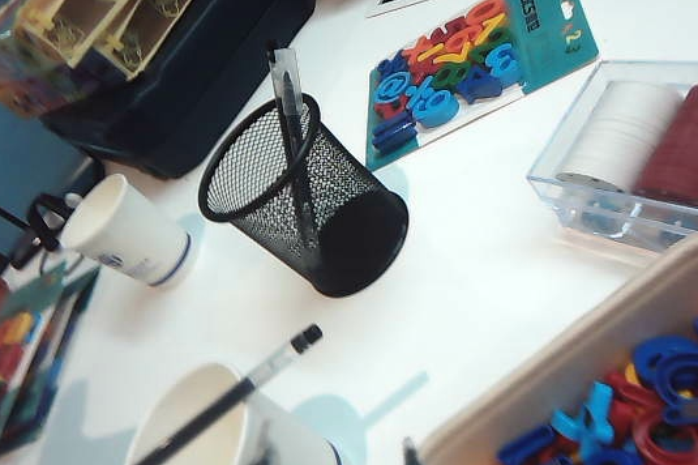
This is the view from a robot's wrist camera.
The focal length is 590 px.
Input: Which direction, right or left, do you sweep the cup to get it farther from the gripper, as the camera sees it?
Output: Left
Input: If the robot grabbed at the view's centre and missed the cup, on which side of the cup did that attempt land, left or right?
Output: Right
